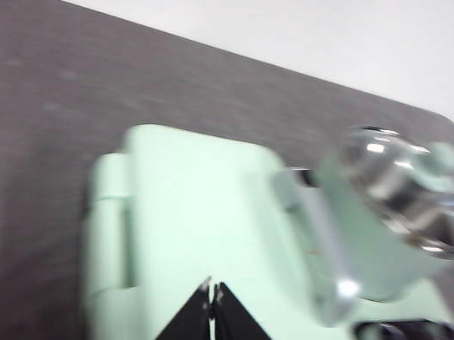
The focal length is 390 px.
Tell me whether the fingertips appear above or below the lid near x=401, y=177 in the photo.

Below.

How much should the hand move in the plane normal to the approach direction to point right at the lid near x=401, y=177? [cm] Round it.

Right 17 cm; down 3 cm.

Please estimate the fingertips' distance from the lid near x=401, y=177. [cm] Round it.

29 cm.

